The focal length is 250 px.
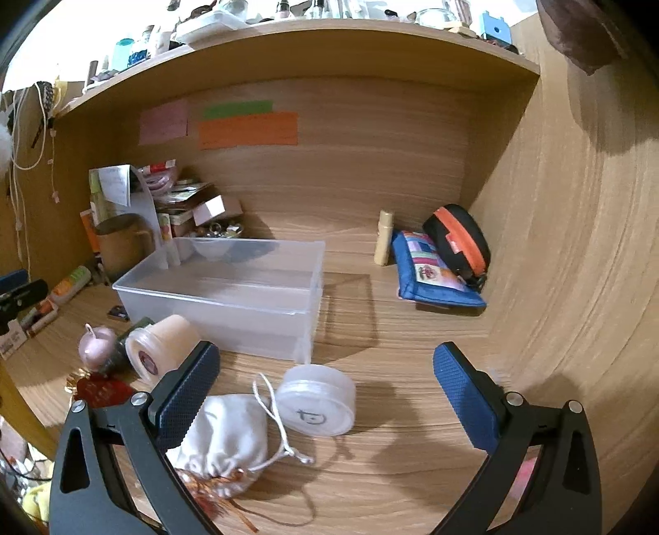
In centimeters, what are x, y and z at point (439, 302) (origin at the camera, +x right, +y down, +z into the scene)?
(14.9, 3.8, 30.9)

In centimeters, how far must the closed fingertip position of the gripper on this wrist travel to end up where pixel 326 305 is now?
23.1

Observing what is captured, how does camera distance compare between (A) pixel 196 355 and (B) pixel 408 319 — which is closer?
(A) pixel 196 355

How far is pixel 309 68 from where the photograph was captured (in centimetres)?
31.2

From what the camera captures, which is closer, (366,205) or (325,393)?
(325,393)

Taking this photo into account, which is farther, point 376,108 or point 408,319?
point 376,108

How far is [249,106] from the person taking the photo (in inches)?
15.23

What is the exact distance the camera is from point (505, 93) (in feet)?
0.73

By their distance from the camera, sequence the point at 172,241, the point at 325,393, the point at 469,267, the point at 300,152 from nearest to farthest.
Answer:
1. the point at 325,393
2. the point at 469,267
3. the point at 172,241
4. the point at 300,152

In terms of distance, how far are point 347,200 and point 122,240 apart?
0.42m

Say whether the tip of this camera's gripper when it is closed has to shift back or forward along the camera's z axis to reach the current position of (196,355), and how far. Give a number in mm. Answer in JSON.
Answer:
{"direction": "back", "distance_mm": 41}

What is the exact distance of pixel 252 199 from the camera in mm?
477

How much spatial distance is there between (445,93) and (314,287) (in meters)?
0.41

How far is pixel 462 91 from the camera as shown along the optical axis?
1.045 feet

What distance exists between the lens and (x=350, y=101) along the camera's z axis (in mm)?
371

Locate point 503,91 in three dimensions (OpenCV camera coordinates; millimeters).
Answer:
(259, -266, 227)

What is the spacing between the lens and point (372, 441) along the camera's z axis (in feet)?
0.60

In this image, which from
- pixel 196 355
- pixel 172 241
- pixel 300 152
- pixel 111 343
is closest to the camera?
pixel 196 355

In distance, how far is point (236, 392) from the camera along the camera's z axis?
0.22 metres

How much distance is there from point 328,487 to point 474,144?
19.96 inches

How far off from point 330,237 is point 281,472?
416 mm

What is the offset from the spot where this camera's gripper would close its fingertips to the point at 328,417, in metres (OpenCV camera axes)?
(0.001, 0.071, 0.040)

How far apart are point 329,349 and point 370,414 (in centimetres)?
9.5

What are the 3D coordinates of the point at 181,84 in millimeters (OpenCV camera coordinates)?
(-265, -347, 313)

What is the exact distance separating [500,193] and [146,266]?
51.5 cm

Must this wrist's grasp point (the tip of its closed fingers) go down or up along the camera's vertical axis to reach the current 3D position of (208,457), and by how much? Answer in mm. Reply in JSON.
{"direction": "down", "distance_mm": 80}

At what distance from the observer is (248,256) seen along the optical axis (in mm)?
380
